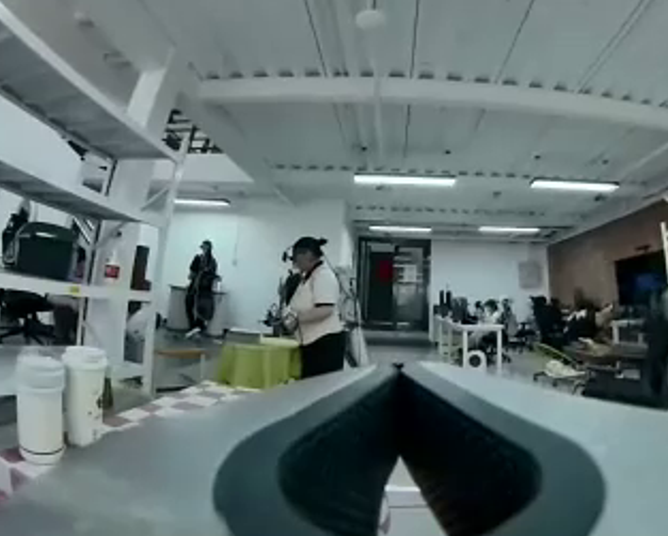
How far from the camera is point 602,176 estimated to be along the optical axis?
3.393 metres

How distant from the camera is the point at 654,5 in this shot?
0.940m

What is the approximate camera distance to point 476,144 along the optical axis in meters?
3.153

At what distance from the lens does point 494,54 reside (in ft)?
5.913

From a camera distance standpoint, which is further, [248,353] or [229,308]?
[229,308]

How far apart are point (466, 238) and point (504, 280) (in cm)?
99.1

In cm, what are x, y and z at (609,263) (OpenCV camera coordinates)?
(408.5, 11.6, 383.1)

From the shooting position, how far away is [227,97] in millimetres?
2496

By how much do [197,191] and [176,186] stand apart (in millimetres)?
3579

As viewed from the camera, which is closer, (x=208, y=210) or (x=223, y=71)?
(x=223, y=71)

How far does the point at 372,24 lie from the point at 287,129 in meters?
2.073

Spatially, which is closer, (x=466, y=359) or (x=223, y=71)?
(x=223, y=71)

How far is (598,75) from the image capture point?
171.4 cm

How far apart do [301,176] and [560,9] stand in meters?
3.644

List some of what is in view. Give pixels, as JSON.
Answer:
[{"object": "white cups", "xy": [37, 406]}]

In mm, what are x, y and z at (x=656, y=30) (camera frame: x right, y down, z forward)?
(2131, -1500, 1108)

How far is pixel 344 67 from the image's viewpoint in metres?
2.226

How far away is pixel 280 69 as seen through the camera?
2351mm
